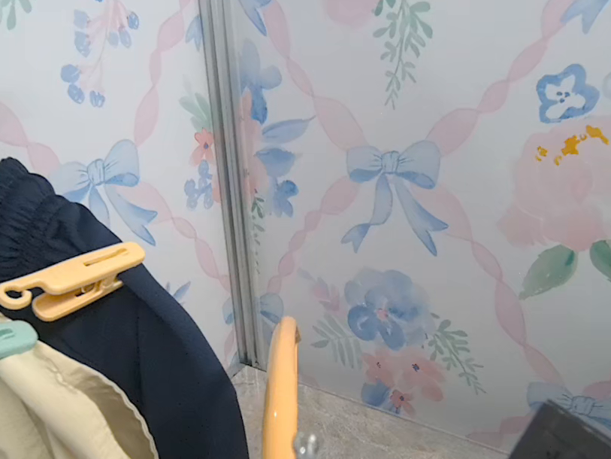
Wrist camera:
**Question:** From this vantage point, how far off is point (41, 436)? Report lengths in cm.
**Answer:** about 21.1 centimetres

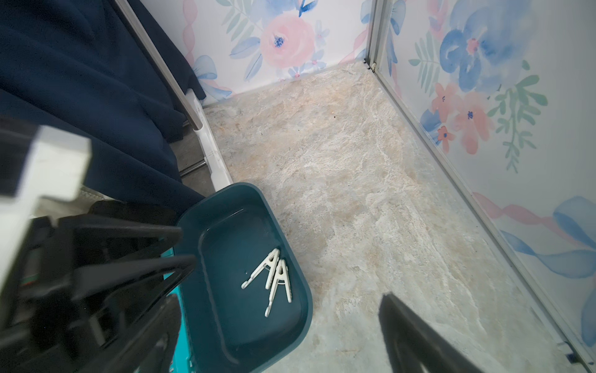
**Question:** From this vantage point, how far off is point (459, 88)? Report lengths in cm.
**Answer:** about 35.0 centimetres

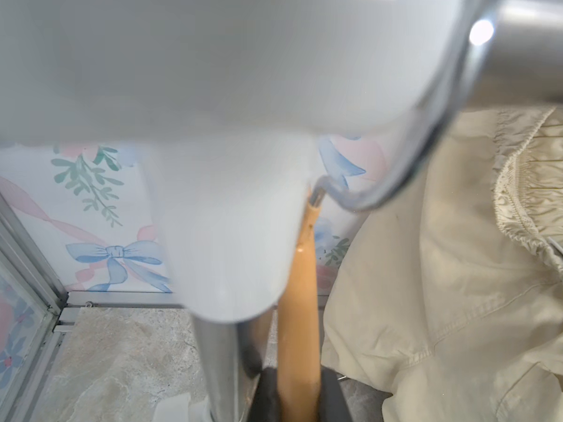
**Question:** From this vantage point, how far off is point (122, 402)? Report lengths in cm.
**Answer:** about 49.2 centimetres

